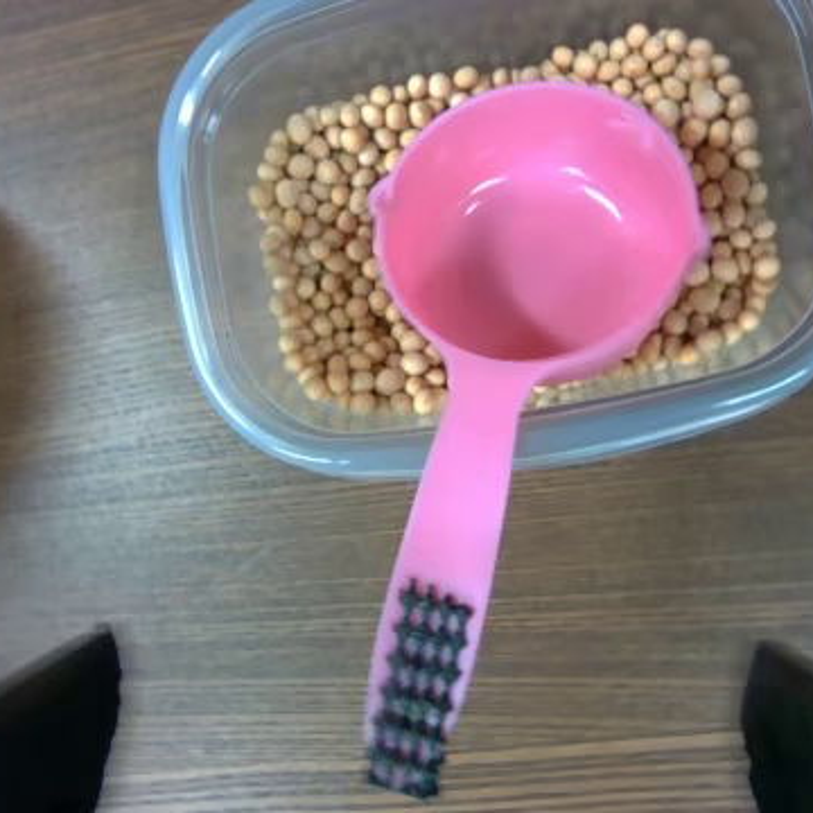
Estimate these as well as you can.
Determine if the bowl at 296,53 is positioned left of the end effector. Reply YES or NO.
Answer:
YES
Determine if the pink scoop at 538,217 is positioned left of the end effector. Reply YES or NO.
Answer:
NO
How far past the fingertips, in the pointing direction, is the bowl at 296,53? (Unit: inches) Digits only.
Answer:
5.0
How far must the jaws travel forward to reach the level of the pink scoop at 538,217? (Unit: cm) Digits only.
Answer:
13.0
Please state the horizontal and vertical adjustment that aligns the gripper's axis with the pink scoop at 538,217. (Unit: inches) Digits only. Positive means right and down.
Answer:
1.1, -1.4
